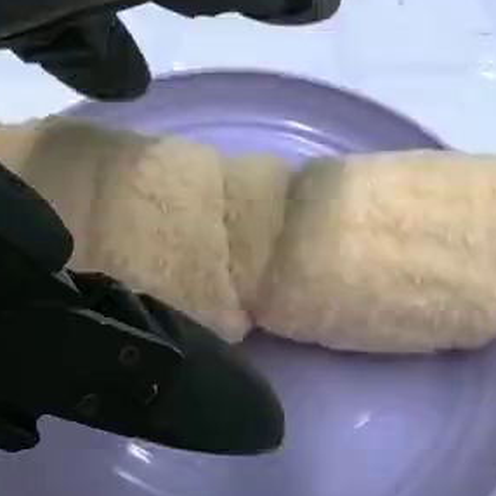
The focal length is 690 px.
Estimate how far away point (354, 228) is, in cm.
18.9
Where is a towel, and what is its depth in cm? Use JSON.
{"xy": [340, 240], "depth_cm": 18.9}
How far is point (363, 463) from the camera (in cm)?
19.6
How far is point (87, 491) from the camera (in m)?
0.187
